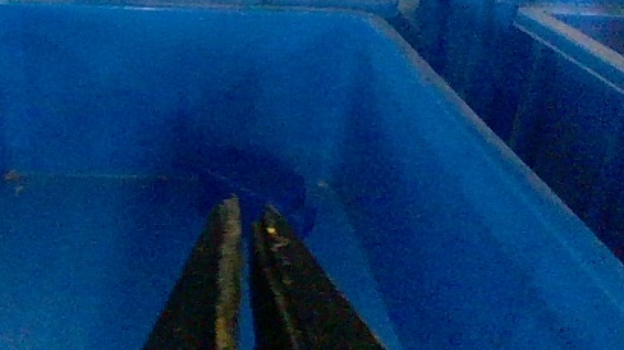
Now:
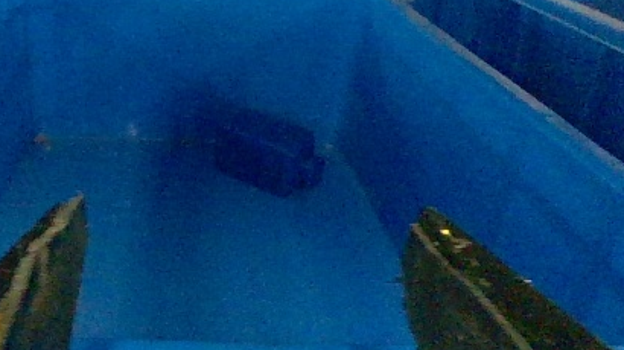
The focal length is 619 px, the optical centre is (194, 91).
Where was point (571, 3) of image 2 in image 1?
[589, 42]
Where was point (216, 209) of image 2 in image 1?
hidden
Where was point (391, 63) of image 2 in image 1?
[389, 111]
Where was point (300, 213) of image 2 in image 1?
hidden
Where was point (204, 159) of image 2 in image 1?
[187, 201]
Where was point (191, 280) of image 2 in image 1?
out of view
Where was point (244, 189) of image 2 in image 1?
hidden
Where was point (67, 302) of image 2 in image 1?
on the gripper
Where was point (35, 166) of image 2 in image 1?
[4, 210]
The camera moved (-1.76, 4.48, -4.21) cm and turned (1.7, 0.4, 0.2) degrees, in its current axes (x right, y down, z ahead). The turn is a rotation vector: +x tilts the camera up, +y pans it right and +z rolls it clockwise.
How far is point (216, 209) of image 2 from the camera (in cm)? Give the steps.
Match in image 1: hidden, so can't triangulate
Depth ≈ 47.3 cm
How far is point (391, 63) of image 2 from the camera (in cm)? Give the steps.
Match in image 1: (389, 111)
Lens distortion: small
Corrected for the turn = (389, 111) rotated by (-1.7, -0.4, -0.2) degrees = (385, 129)
Parallax in y = 129 - 63 = 66 px
Pixels from centre = 129 - 91 = 38 px
Depth = (focal length * move down - pixels from centre * move ahead) / parallax = (619 * 4.48 - 38 * (-4.21)) / 66 = (2773.12 - (-159.98)) / 66 = 2933.1 / 66 = 44.4 cm
